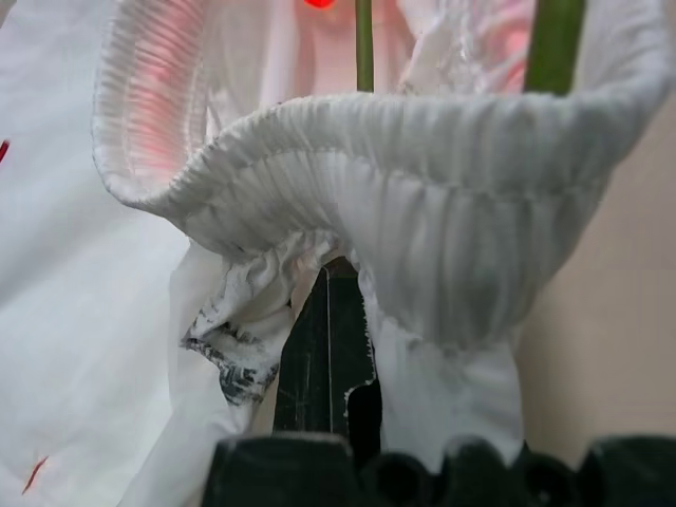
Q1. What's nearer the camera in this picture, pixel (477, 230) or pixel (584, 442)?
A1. pixel (477, 230)

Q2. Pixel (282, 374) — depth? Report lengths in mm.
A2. 66mm

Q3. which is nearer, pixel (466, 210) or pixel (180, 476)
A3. pixel (466, 210)

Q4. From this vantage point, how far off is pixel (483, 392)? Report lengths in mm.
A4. 66mm

